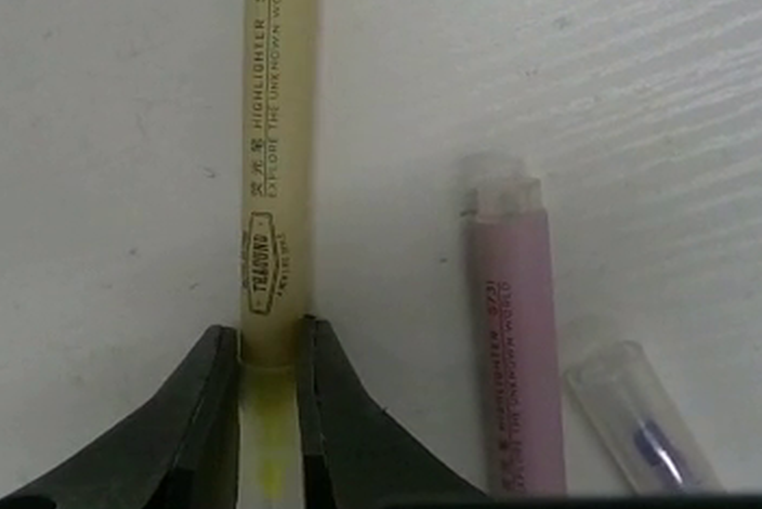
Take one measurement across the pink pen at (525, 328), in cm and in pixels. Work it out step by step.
Physical span ~ 1.1 cm
Edge pixels: (486, 331), (555, 326)
Span in pixels = sqrt((555 - 486)**2 + (331 - 326)**2) = 69 px
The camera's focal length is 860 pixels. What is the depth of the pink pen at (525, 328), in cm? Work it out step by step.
Depth = focal length * physical span / span in pixels = 860 * 1.1 / 69 = 13.7 cm
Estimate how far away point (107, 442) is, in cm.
9.2
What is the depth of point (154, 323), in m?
0.159
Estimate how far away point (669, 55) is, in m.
0.129
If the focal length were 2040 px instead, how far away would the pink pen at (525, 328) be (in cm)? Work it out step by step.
Depth = focal length * physical span / span in pixels = 2040 * 1.1 / 69 = 32.5 cm
